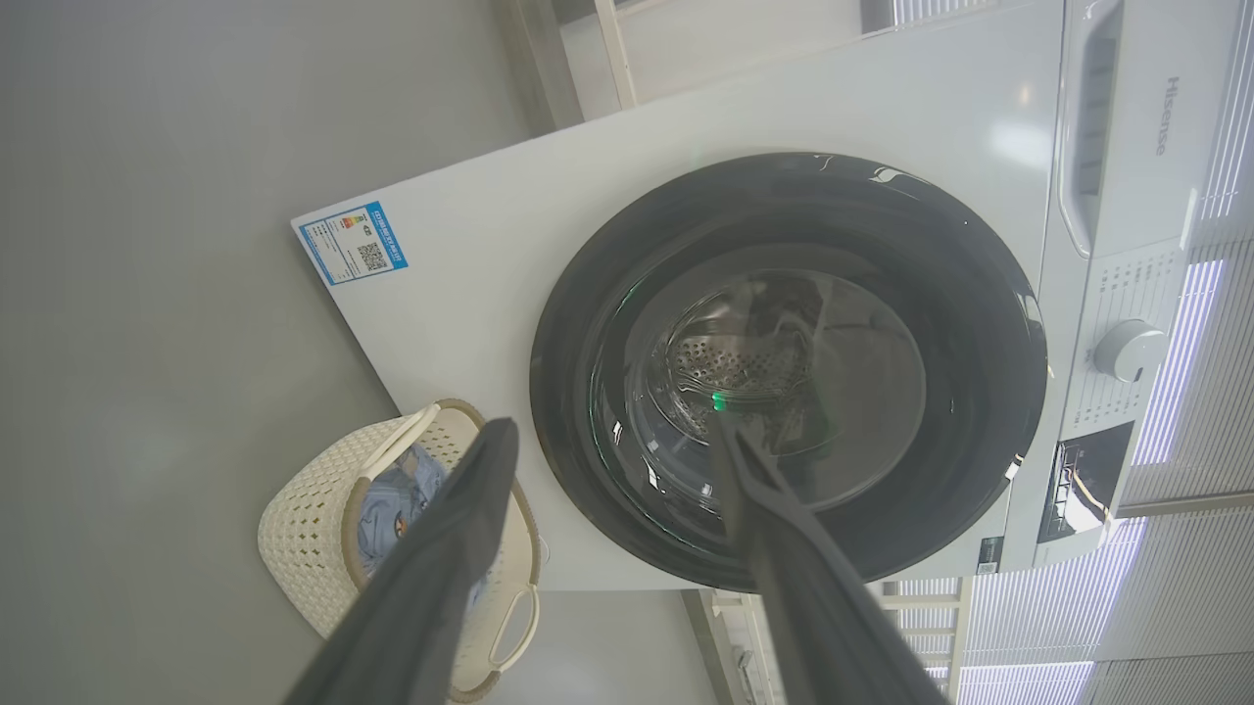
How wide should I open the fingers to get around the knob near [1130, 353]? 5.3 cm.
